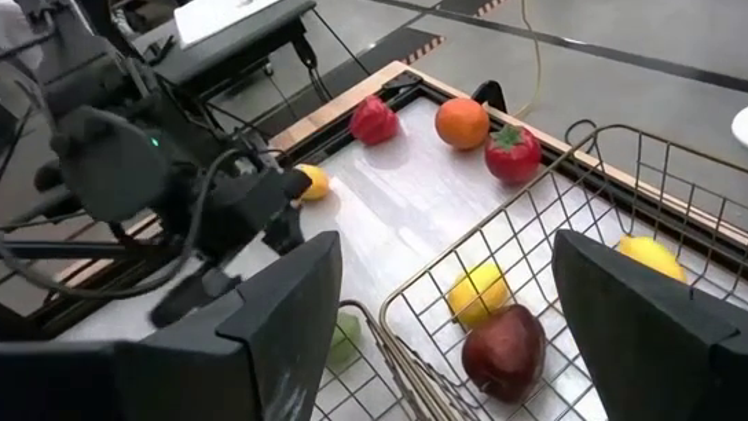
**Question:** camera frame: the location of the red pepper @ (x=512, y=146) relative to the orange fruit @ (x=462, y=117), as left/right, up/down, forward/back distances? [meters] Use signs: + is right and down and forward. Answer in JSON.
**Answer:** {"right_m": 0.051, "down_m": 0.047, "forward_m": -0.082}

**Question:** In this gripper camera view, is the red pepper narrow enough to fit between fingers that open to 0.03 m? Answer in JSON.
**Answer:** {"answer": false}

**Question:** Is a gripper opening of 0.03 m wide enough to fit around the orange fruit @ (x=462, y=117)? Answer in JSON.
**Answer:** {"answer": false}

